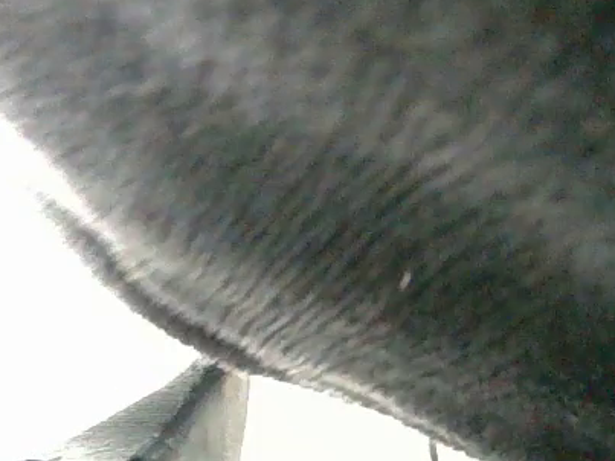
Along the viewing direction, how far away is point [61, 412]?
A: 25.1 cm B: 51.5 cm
A

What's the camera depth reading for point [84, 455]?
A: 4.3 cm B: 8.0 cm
B

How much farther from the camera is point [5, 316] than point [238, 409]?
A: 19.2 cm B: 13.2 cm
B

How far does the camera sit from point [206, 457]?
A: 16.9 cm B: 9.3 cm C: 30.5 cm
B

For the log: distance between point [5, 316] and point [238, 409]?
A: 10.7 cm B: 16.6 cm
B

